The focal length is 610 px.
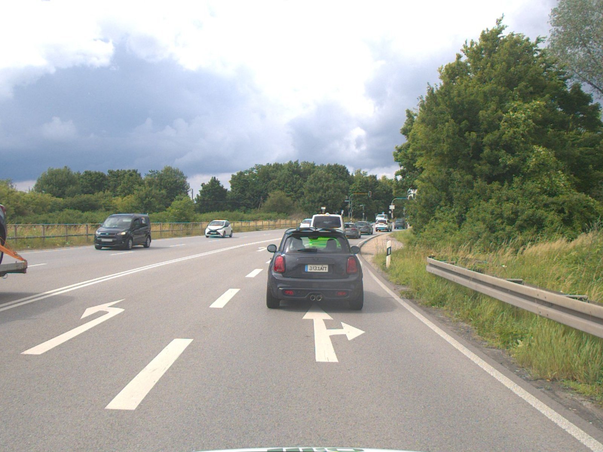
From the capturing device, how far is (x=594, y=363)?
615 centimetres

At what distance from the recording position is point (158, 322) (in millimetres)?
9155

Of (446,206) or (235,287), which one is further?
(446,206)

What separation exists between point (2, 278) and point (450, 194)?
21113mm

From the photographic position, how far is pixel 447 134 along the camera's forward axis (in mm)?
26683

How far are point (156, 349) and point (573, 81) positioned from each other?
32.8m

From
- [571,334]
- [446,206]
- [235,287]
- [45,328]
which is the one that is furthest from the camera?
[446,206]

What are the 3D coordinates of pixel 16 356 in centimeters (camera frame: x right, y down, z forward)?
(-318, 139, 670)

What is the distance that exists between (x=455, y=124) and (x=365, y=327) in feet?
66.1

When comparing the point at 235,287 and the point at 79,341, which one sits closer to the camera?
the point at 79,341

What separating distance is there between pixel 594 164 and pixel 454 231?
11.4m

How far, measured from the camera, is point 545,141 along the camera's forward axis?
28.3 m

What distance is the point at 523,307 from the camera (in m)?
8.06

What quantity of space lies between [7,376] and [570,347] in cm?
580

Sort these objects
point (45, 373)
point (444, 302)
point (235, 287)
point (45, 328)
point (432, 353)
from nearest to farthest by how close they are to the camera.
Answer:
point (45, 373), point (432, 353), point (45, 328), point (444, 302), point (235, 287)

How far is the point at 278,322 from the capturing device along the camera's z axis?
947 cm

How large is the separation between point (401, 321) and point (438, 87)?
65.4ft

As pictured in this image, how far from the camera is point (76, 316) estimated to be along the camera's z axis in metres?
9.60

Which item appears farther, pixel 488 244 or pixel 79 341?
pixel 488 244

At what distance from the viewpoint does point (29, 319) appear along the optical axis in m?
9.33

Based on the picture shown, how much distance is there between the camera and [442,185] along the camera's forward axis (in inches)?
1121

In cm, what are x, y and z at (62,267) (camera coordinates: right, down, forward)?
(-761, 127, 1915)

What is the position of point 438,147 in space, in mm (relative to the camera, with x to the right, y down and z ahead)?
(6267, -3408, 28034)
